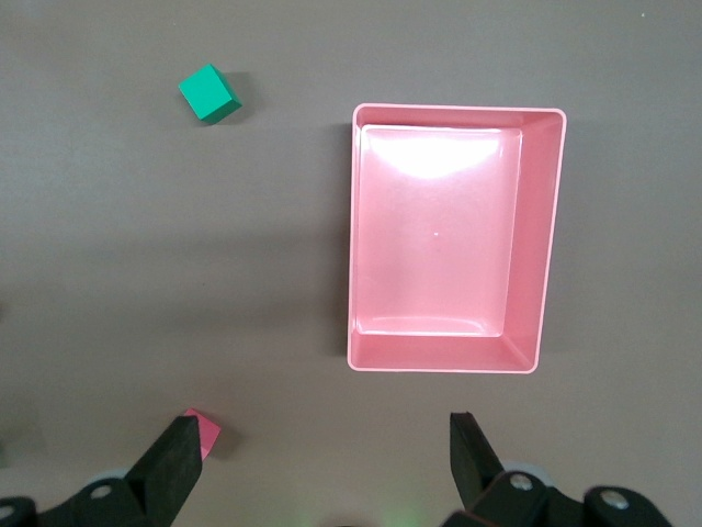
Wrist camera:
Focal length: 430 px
> Is the point at (200, 44) nearer than 100 centimeters to the camera or not?
A. No
B. Yes
B.
> Along the viewing direction, how far away is the point at (354, 65)?
A. 27.1 centimeters
B. 55.1 centimeters
B.
> So how far is the point at (600, 406) from the point at (157, 23)?
A. 46.1 centimeters
B. 14.0 centimeters
C. 83.8 centimeters
D. 25.4 centimeters
C.
> Give the 3D distance separating the point at (354, 65) and the point at (417, 414).
A. 237.6 centimeters
B. 110.6 centimeters
C. 51.5 centimeters
C.
> is the point at (584, 331) more distant from the lens than the point at (157, 23)
A. No
B. Yes
B.
